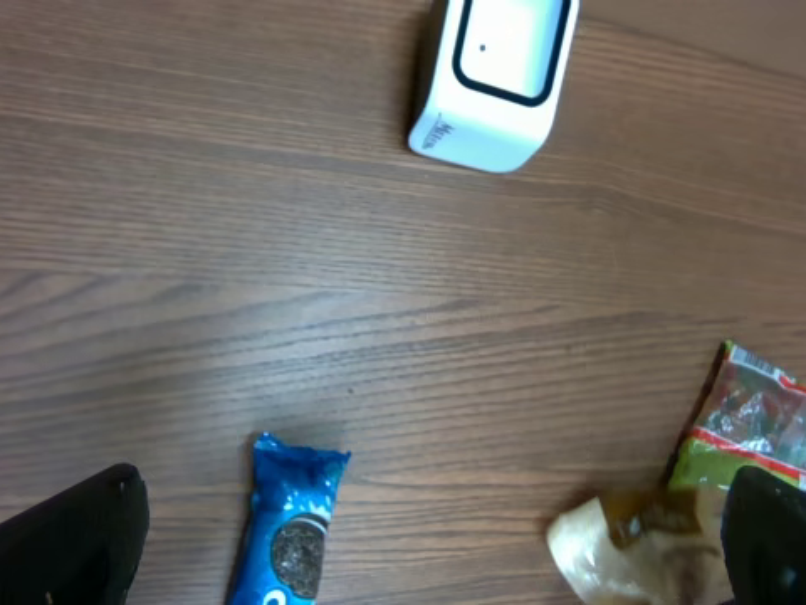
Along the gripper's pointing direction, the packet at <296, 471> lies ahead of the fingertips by 0.17 metres.
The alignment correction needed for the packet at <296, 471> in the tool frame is 0.07 metres to the left and 0.15 metres down.
